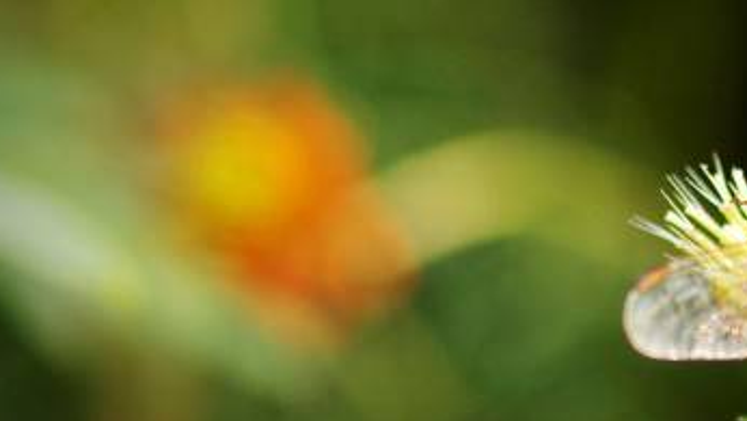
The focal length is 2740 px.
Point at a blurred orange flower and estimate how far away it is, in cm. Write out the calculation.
Pixel: (281, 201)
Endpoints: (191, 91), (372, 311)
Size in pixels = sqrt((372 - 191)^2 + (311 - 91)^2) = 285 px
True size ≈ 2.7 cm
Depth = focal length * true size / size in pixels = 2740 * 2.7 / 285 = 26.0 cm
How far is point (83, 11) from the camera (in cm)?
29.7
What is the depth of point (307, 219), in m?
0.257
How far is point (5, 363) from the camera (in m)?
0.305
